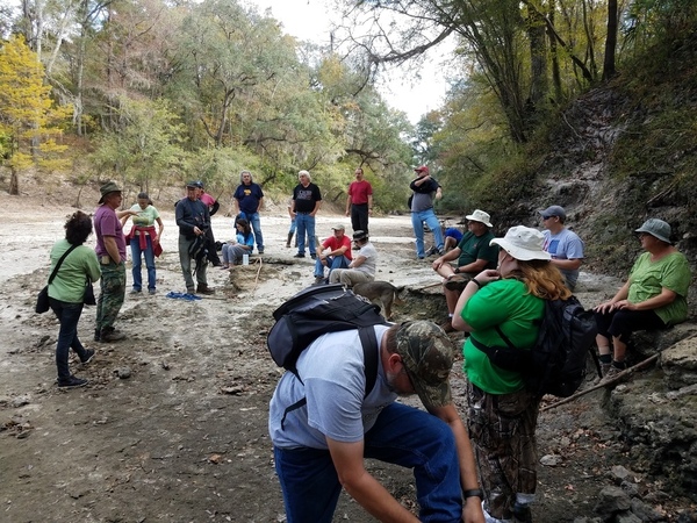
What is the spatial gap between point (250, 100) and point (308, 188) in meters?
24.6

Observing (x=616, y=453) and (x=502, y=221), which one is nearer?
(x=616, y=453)

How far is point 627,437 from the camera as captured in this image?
3.33 meters

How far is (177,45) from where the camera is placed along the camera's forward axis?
30.4 m

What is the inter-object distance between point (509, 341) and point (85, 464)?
3.09 m

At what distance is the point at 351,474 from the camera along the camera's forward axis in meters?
1.55

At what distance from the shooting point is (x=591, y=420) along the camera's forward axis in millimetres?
3824

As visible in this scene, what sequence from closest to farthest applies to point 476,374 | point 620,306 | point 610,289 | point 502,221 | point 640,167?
1. point 476,374
2. point 620,306
3. point 610,289
4. point 640,167
5. point 502,221

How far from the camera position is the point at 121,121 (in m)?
27.7

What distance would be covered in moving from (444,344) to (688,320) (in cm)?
352

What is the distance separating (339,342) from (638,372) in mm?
3381

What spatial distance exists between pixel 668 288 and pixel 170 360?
504 centimetres

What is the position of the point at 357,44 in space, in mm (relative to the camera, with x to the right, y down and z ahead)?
(211, -5244, 11266)

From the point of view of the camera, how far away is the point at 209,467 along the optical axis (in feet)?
11.1

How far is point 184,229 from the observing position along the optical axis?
7.77 m

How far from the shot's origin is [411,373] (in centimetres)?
159

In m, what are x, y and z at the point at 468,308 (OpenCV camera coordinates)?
(0.62, 0.24, 2.41)

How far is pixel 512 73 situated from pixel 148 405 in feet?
32.4

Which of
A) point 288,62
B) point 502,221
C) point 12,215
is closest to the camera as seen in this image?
point 502,221

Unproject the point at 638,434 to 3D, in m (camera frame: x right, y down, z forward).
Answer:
(2.01, 1.20, 3.22)

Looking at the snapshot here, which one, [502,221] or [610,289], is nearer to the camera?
[610,289]

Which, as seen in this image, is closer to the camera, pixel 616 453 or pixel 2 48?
pixel 616 453

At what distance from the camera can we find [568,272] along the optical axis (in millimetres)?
5242
